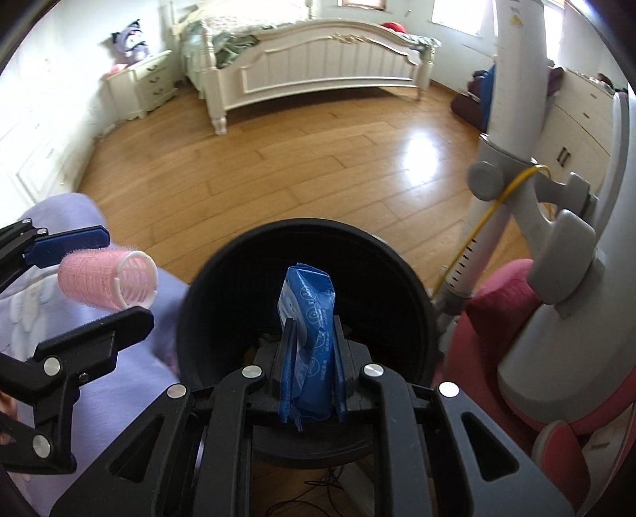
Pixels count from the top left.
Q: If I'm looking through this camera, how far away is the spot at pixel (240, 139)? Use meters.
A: 1.163 meters
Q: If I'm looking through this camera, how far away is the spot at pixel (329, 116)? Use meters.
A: 1.330 meters
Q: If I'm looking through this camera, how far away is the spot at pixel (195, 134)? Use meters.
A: 1.231 meters
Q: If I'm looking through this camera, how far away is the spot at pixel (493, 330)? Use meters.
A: 0.230 meters
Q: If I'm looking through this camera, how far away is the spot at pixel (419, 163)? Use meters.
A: 1.100 meters
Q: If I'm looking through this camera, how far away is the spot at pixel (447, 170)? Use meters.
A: 1.093 meters
